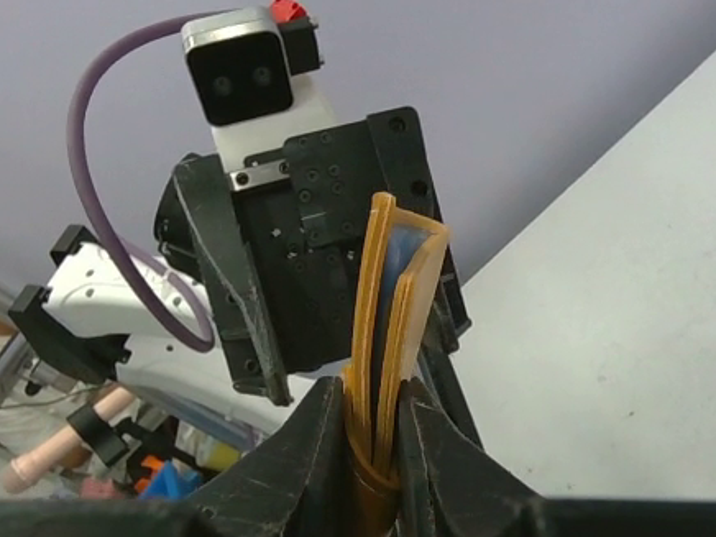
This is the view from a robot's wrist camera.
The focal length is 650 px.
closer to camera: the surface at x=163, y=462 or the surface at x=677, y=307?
the surface at x=677, y=307
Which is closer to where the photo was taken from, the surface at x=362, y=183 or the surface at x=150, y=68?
the surface at x=362, y=183
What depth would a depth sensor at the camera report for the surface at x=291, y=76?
30.0 cm
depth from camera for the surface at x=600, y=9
76.6 cm
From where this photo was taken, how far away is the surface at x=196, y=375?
58.9 cm
